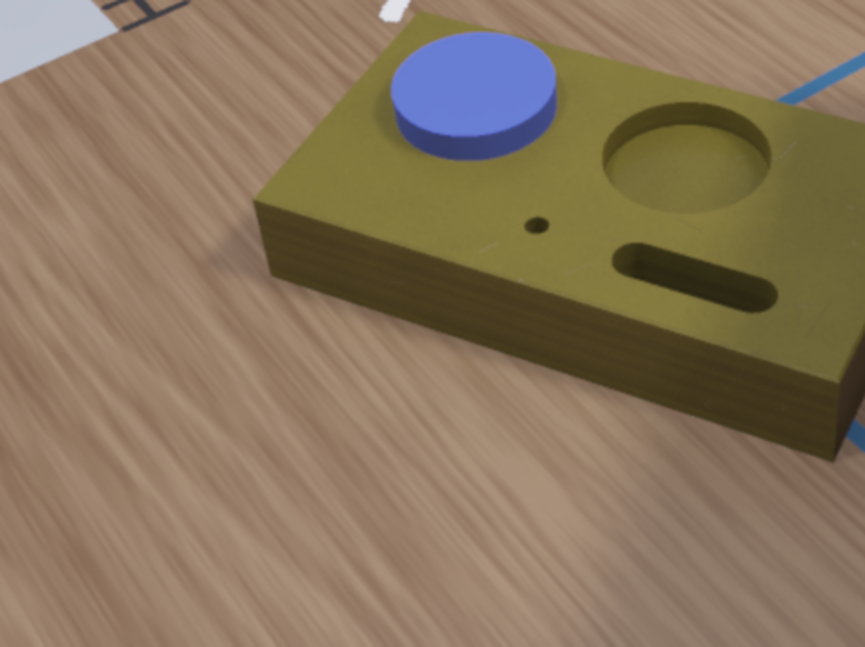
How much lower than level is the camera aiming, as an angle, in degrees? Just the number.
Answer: 46
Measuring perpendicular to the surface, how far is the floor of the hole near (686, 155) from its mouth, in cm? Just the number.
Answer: 0.6
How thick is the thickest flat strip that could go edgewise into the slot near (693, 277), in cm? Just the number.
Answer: 0.9
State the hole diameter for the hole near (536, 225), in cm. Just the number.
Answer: 0.4
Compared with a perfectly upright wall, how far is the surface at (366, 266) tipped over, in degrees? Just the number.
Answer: 0
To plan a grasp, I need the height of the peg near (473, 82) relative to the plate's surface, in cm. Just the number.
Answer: 0.6
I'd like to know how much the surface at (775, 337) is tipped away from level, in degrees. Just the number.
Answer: 0
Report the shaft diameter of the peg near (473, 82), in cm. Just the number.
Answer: 3.1
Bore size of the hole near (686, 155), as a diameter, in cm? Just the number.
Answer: 3.1
